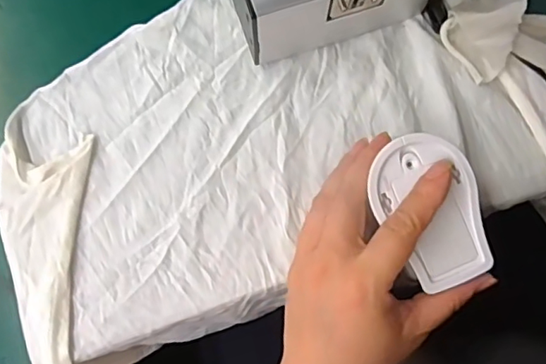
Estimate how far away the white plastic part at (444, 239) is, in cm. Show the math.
Opposite edges: (401, 136), (458, 285)
True span ~ 9.2 cm
Apparent span = sqrt((458 - 401)**2 + (285 - 136)**2) = 160 px
Focal length ~ 540 px
Depth = focal length * true span / apparent span = 540 * 9.2 / 160 = 31.1 cm
